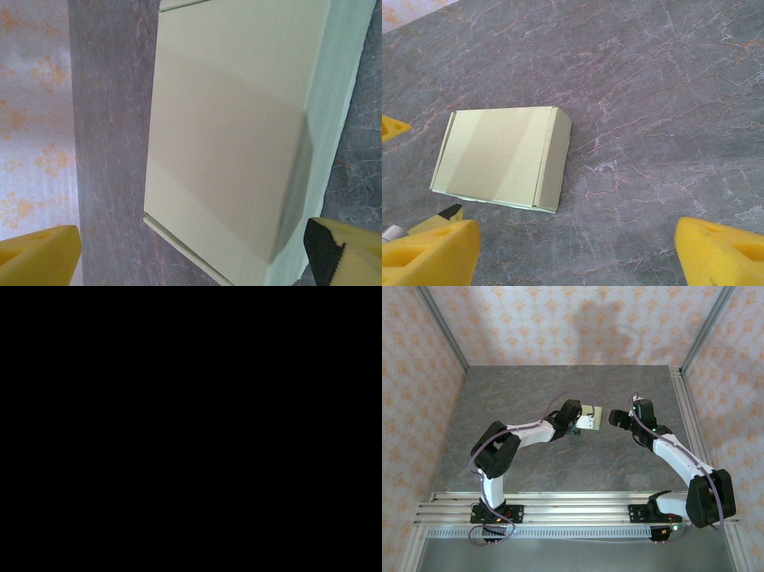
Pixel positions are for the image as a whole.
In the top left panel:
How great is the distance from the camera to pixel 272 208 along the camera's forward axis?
0.325 ft

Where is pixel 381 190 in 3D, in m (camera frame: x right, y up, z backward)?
(0.087, -0.021, -0.105)

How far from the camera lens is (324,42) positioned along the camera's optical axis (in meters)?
0.081

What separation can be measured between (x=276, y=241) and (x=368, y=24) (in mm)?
103

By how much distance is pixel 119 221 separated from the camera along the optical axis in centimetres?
31.1

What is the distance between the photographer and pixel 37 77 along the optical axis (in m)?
0.370

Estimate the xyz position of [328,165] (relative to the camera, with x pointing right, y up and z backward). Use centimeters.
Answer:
(6.9, -1.1, -11.5)

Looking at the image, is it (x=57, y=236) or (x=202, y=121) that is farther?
(x=202, y=121)

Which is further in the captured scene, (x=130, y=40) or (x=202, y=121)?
(x=130, y=40)

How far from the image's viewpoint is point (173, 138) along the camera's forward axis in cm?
14.3

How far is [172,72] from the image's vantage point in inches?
5.48

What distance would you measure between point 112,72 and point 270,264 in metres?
0.264

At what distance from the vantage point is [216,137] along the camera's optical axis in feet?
0.389

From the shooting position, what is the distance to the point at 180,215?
0.145 meters

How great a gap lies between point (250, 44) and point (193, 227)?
10.2 centimetres

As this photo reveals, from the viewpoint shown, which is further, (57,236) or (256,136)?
(256,136)
